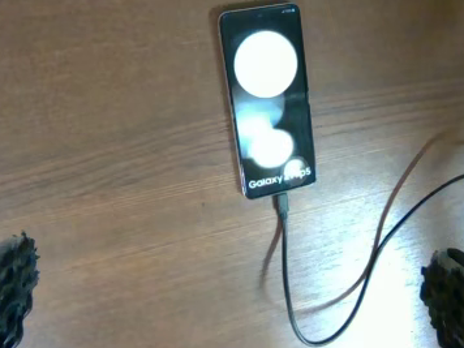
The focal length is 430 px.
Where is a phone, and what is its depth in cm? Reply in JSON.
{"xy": [260, 31], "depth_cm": 35.3}
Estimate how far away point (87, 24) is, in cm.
32.4
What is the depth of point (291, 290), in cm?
41.2
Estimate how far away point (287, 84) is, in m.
0.37
